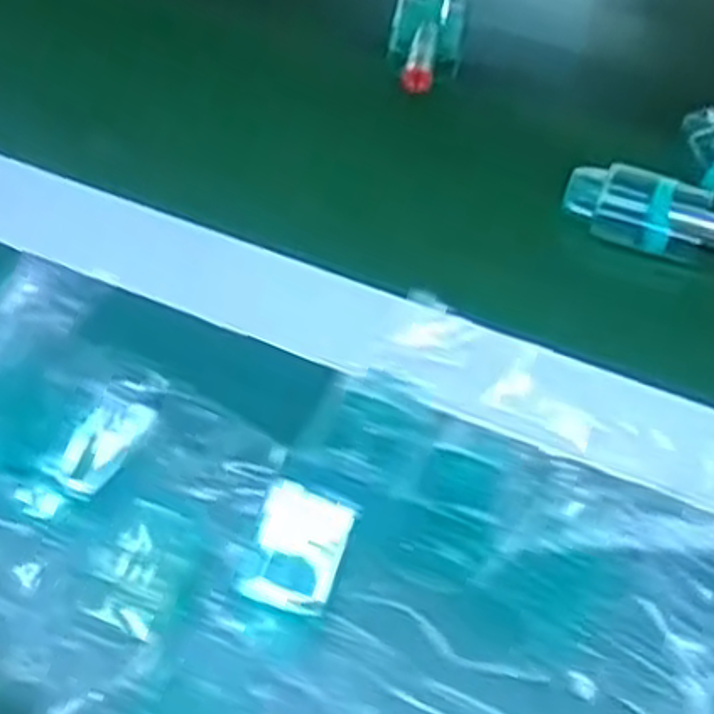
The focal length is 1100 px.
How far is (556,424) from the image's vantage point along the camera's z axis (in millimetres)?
432

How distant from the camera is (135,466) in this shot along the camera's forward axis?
0.40 metres

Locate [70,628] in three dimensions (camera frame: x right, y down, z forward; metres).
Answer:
(-0.097, 0.092, 0.367)

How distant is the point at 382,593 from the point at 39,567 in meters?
0.12

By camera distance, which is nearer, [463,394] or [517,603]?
[517,603]

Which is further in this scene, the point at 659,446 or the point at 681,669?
the point at 659,446

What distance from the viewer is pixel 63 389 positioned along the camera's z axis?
42.4cm

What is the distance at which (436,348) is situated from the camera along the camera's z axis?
0.44 meters

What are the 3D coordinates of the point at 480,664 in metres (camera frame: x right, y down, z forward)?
(0.041, 0.104, 0.383)

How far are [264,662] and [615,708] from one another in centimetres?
11.6

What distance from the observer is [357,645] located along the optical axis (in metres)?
0.38

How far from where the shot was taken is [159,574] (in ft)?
1.26

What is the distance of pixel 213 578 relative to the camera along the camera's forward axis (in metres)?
0.39

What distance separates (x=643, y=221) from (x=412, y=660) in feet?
0.71

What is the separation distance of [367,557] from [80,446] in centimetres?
11.5

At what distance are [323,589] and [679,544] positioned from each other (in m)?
0.13

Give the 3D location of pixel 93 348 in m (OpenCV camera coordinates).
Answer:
(-0.106, -0.003, 0.435)

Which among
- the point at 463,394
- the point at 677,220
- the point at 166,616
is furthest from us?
the point at 677,220

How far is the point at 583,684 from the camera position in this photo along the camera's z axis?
37.8 cm

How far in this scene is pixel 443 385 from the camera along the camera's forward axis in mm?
433

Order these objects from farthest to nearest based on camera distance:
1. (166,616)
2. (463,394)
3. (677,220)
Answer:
(677,220), (463,394), (166,616)

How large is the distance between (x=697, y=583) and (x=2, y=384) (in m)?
0.26

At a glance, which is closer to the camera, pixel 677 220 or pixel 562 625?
pixel 562 625
